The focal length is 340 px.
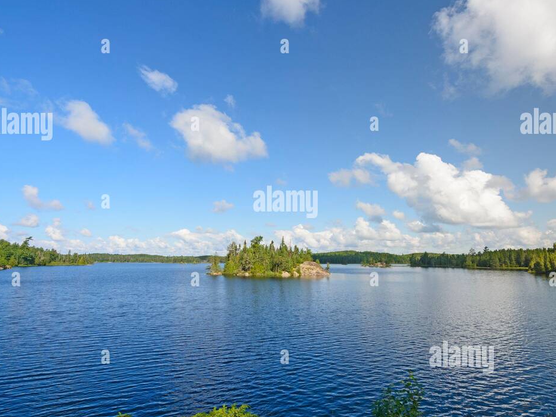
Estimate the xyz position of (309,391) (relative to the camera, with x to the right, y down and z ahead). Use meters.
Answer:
(3.23, 18.50, 33.07)

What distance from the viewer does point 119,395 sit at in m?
31.7

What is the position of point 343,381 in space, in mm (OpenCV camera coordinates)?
(7029, 18687, 35221)

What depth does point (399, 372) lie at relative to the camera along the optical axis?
37.4 meters

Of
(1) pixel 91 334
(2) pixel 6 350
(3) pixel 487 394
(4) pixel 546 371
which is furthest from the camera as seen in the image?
(1) pixel 91 334

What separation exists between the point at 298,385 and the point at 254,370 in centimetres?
671

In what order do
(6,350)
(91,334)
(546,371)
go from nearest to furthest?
(546,371), (6,350), (91,334)

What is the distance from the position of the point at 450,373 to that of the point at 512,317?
45.1 meters

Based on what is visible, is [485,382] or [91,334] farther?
[91,334]

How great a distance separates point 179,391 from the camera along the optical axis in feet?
107

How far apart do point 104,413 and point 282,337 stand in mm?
31596

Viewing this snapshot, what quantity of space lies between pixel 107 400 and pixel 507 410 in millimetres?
35869

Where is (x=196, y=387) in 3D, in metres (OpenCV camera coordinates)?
(-8.27, 18.31, 33.66)

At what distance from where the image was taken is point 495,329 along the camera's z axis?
5938cm

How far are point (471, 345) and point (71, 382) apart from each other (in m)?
52.6

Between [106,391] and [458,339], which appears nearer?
[106,391]

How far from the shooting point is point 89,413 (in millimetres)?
27860

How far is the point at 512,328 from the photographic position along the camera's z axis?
2363 inches

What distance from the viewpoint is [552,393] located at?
3162 cm

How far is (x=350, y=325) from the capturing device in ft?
207

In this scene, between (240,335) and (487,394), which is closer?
(487,394)

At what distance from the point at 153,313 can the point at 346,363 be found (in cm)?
5006

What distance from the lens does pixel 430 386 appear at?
111ft
